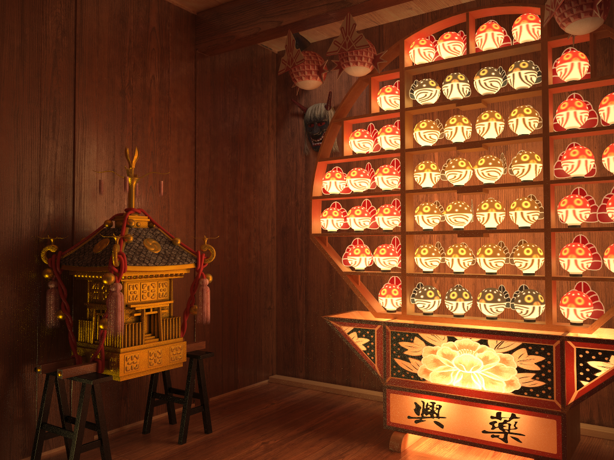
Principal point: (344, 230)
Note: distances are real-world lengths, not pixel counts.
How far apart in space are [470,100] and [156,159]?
6.05 feet

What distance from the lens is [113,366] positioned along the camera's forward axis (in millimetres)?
2398

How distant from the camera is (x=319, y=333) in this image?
152 inches

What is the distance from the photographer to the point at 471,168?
106 inches

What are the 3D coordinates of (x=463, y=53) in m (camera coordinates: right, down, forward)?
(0.63, -0.92, 2.77)

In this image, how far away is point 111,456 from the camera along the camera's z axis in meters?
2.56

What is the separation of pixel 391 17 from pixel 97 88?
1.89 m

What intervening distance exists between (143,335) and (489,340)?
1.62 m

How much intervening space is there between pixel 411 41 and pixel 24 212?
214 cm

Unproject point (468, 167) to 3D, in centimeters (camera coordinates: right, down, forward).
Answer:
(62, -31, 266)

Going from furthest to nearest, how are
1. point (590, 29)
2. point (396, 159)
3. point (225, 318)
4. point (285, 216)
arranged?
point (285, 216) > point (225, 318) > point (396, 159) > point (590, 29)

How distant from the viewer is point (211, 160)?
11.6 feet

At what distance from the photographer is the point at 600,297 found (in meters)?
2.87

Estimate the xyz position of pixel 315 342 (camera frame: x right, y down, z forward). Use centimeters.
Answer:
(-21, 82, 387)

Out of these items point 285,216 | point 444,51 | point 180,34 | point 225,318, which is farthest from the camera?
point 285,216

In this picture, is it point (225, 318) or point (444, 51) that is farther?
point (225, 318)

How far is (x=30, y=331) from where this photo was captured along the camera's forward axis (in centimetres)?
253

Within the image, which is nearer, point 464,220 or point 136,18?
point 464,220

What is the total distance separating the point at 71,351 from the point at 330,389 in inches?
66.0

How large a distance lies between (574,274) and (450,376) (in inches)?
29.1

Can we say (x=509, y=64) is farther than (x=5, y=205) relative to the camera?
Yes

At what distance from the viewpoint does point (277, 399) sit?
3492 mm

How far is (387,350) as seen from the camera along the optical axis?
8.89 ft
